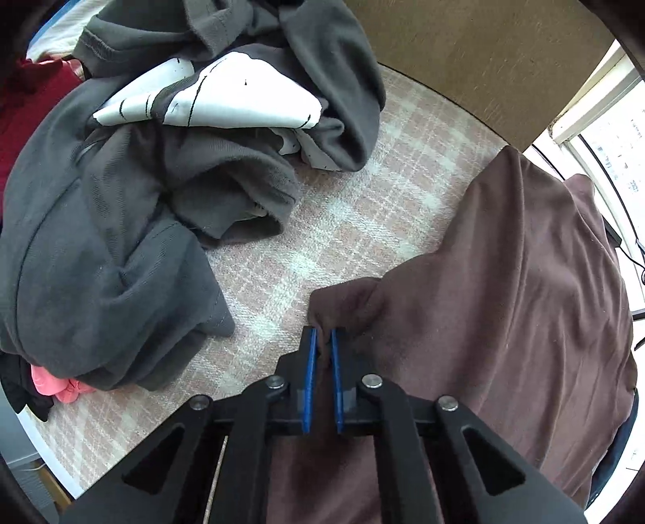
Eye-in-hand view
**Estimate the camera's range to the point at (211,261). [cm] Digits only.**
13.2

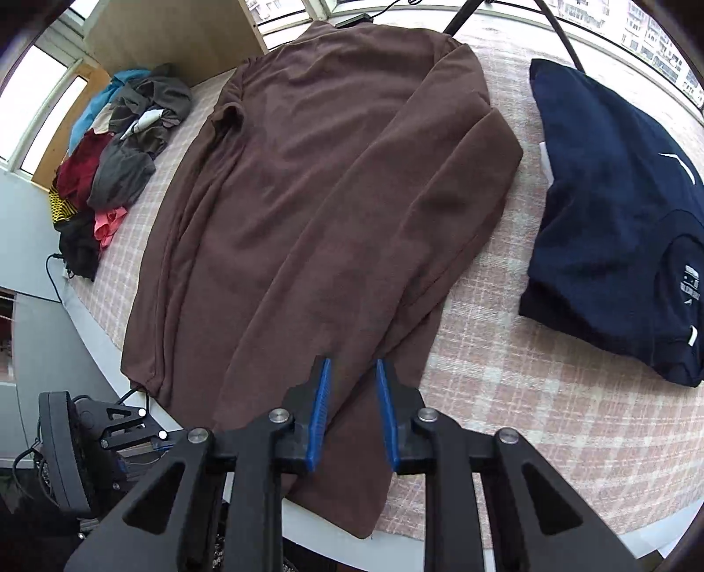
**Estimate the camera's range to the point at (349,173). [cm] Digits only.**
21.4

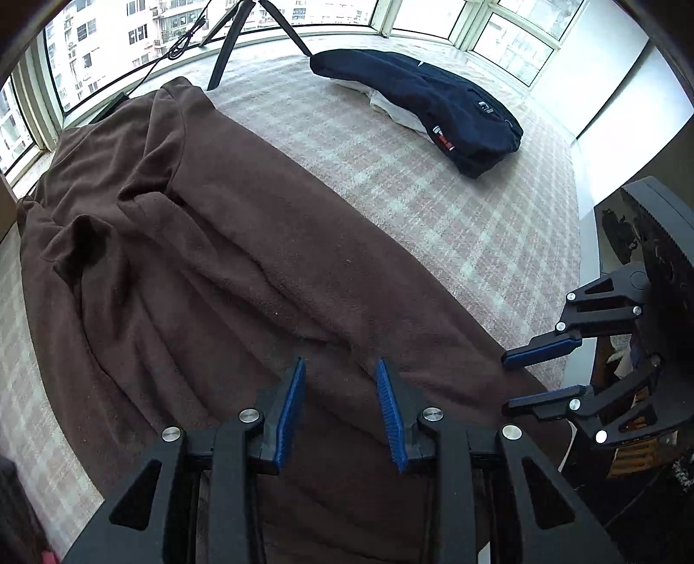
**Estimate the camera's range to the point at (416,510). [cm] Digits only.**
11.8

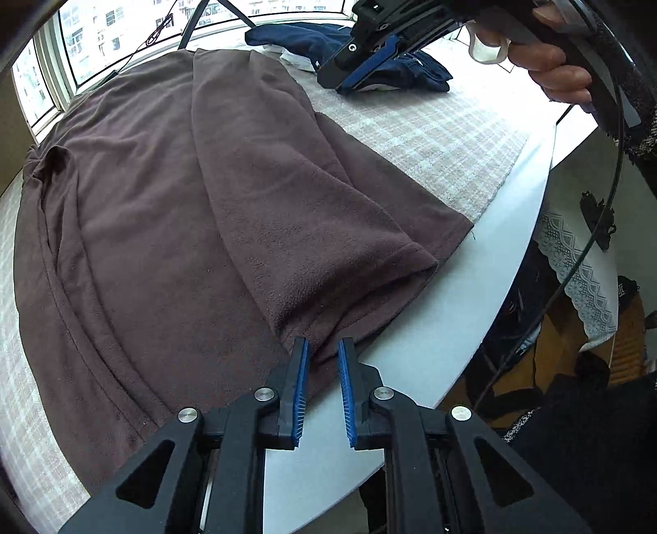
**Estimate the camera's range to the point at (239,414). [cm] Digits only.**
6.4

